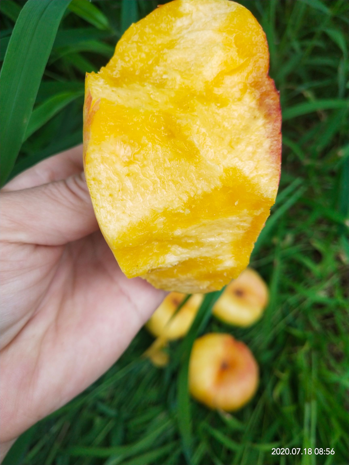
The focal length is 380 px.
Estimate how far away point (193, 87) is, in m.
0.190
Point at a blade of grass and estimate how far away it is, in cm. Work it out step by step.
Position in the image: (184, 371)
Endpoints: (188, 462), (206, 294)
Apparent size = √((206 − 188)² + (462 − 294)²) = 169 px
Actual size ≈ 12.9 cm
Distance from the camera = focal length × actual size / apparent size = 380 × 12.9 / 169 = 29.0 cm
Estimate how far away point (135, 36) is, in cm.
19.3
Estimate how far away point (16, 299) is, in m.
0.222
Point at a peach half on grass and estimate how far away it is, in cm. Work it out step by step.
Position in the image: (222, 372)
Endpoints: (207, 334), (237, 409)
Apparent size = √((237 − 207)² + (409 − 334)²) = 81 px
Actual size ≈ 7.1 cm
Distance from the camera = focal length × actual size / apparent size = 380 × 7.1 / 81 = 33.3 cm
